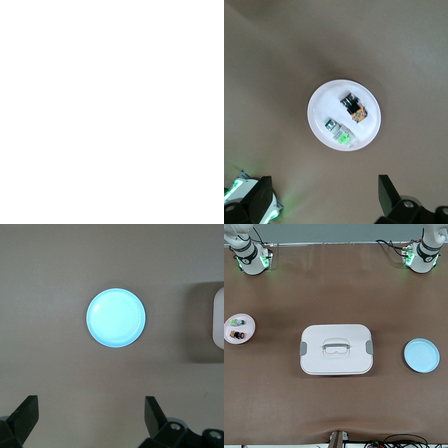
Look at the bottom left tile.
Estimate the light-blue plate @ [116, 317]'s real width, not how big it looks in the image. about 18.6 centimetres
